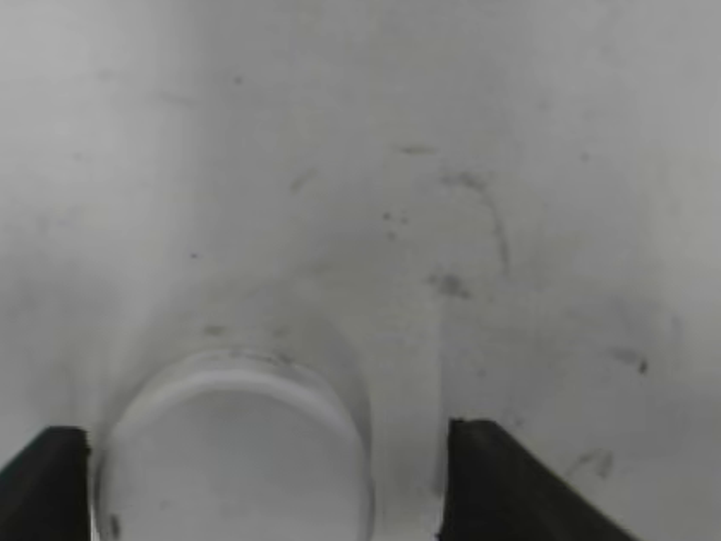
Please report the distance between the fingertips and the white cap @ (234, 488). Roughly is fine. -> 1cm from the fingertips.
